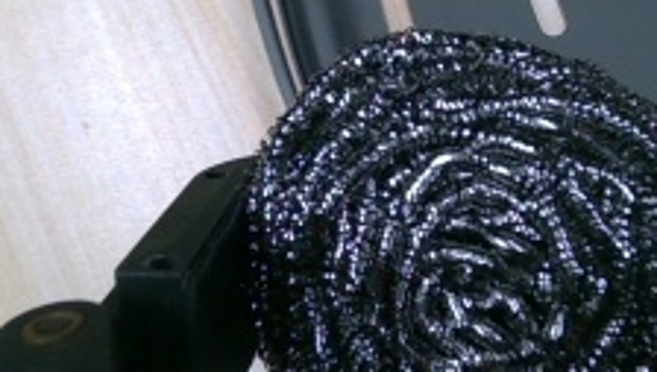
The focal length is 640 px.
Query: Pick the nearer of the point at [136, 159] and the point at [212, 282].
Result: the point at [212, 282]
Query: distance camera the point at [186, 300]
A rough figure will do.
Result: 67 mm
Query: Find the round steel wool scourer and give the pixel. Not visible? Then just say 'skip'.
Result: [476, 265]
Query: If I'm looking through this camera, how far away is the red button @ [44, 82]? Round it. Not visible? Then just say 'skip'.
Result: skip
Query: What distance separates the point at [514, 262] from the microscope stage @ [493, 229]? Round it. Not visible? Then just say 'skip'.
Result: skip
